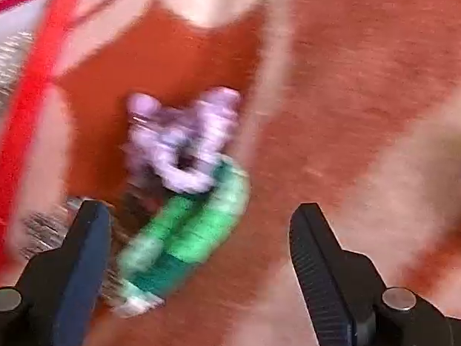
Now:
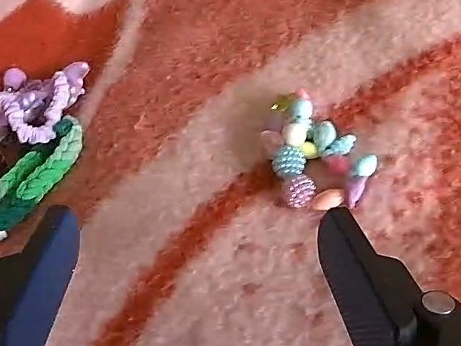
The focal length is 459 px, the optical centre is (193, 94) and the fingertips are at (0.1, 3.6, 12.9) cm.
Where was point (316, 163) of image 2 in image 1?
out of view
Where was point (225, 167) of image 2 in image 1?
[424, 222]
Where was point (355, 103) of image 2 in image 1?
out of view
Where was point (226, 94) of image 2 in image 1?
[412, 133]
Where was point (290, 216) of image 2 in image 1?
out of view
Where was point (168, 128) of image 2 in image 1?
[350, 174]
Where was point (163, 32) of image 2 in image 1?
[320, 54]
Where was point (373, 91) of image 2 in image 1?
out of view
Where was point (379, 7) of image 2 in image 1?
out of view
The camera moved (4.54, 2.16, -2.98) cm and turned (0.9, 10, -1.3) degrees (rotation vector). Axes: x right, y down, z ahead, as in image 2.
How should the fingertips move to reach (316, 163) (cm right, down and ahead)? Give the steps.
Match in image 1: out of view, so can't triangulate
Estimated depth ≈ 17.9 cm
Right of the camera ≈ 5.0 cm
Down from the camera ≈ 2.8 cm
From the fingertips = (right, down, depth) − fingertips = (5.0, 2.8, 17.9) − (0.1, 3.6, 12.9) = (4.9, -0.8, 5.0) cm
Between the fingers? no
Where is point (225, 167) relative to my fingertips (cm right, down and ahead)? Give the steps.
Match in image 1: (424, 222)
Lens distortion: too large to triangulate
Estimated depth ≈ 19.7 cm
Right of the camera = (x − centre x) × depth ÷ focal length = (225 − 193) × 19.7 ÷ 459 = 1.4 cm
Down from the camera = (y − centre y) × depth ÷ focal length = (167 − 94) × 19.7 ÷ 459 = 3.1 cm
From the fingertips = (right, down, depth) − fingertips = (1.4, 3.1, 19.7) − (0.1, 3.6, 12.9) = (1.3, -0.5, 6.8) cm
Between the fingers? no
